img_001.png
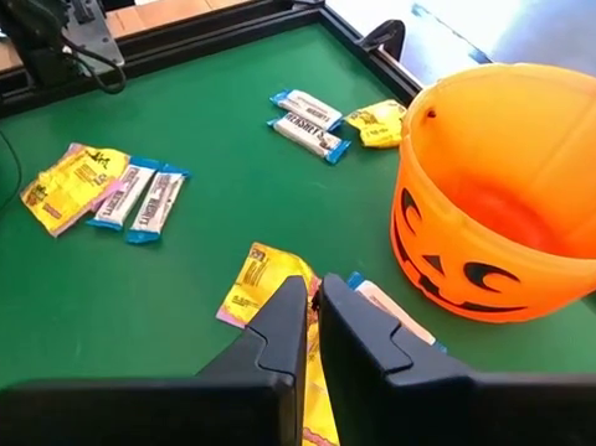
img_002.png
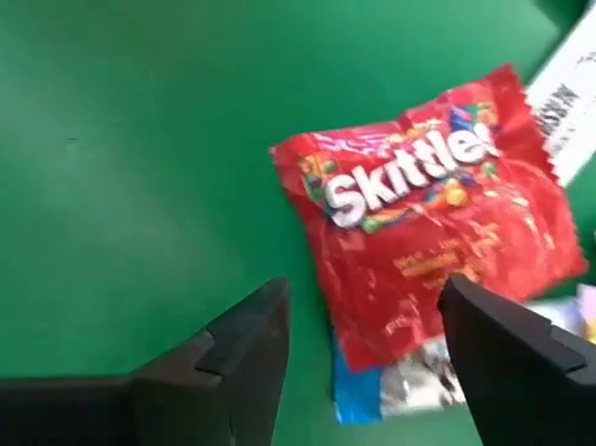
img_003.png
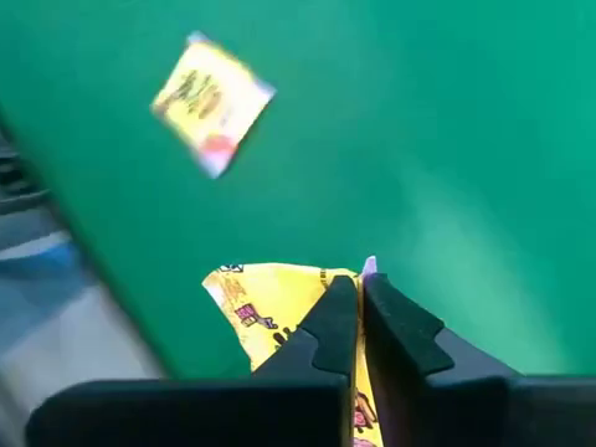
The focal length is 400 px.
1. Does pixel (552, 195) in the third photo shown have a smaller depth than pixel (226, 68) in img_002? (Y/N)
N
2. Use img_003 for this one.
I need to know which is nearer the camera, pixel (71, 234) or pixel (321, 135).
Pixel (321, 135)
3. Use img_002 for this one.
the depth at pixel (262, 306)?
8.2 centimetres
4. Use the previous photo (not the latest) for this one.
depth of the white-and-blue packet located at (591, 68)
13.0 centimetres
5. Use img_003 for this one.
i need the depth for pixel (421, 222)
30.5 centimetres
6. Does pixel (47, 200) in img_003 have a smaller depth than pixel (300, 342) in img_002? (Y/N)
N
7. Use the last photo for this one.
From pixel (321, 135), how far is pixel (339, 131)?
1.4 centimetres
